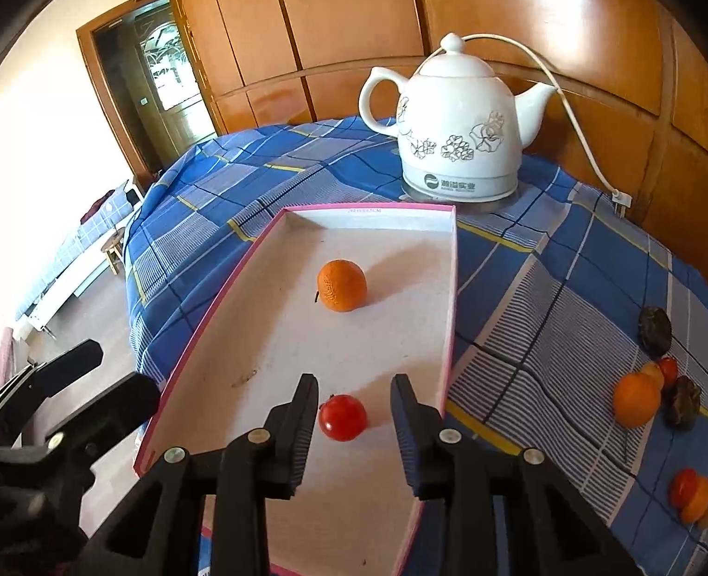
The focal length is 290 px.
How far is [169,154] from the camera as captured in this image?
3.03 metres

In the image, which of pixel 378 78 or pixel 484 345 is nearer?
pixel 484 345

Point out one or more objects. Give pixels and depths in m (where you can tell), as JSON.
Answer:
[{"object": "white floral electric kettle", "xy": [456, 135], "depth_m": 0.234}, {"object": "small red fruit", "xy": [341, 417], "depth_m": 0.143}, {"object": "plug", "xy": [621, 199]}, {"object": "pink-rimmed white tray", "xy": [453, 260], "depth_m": 0.202}, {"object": "orange", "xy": [341, 285], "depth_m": 0.203}]

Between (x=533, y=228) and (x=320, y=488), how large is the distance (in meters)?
0.30

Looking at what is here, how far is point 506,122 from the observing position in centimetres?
21.8

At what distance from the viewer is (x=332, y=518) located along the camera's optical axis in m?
0.12

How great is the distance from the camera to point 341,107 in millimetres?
593

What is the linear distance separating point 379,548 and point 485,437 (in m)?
0.09

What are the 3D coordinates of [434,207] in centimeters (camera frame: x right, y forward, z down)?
(7.6, 25.5, -7.6)

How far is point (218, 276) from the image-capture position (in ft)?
0.90

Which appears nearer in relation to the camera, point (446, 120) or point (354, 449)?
point (354, 449)

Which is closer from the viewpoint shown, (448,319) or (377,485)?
(377,485)

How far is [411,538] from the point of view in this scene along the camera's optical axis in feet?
0.30

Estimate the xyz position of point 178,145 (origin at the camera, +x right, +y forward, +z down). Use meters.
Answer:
(-2.413, 3.045, -2.022)

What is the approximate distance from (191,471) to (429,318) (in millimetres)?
181

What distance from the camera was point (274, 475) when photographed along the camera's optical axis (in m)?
0.06

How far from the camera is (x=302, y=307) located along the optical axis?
238mm

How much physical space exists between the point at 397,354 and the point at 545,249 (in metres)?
0.18
